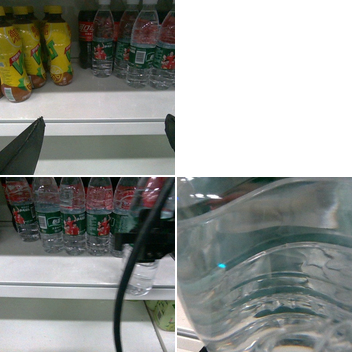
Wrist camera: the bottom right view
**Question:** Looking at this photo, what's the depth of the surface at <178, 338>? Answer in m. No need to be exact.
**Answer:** About 0.23 metres.

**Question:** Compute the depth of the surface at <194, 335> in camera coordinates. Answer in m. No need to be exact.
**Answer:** About 0.23 metres.

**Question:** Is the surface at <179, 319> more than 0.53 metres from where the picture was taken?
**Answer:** No.

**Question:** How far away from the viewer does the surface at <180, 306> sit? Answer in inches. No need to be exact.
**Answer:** About 10 inches.

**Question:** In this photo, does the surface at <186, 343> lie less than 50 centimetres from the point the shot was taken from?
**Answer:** Yes.

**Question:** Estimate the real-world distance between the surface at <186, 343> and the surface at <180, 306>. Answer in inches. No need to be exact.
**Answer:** About 2 inches.

